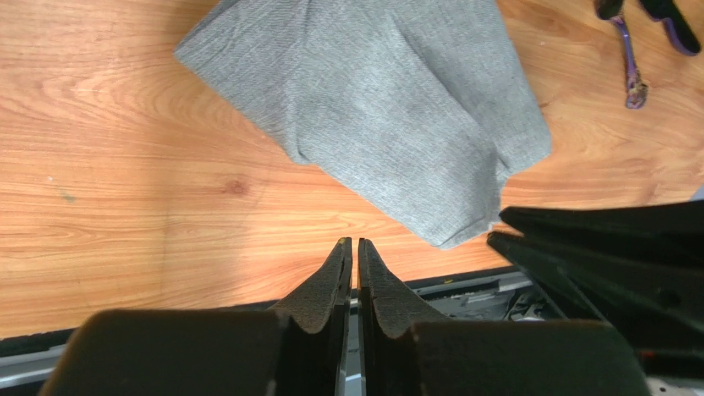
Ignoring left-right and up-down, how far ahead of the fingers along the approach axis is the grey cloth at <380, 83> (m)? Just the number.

0.117

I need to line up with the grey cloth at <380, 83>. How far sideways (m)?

right 0.014

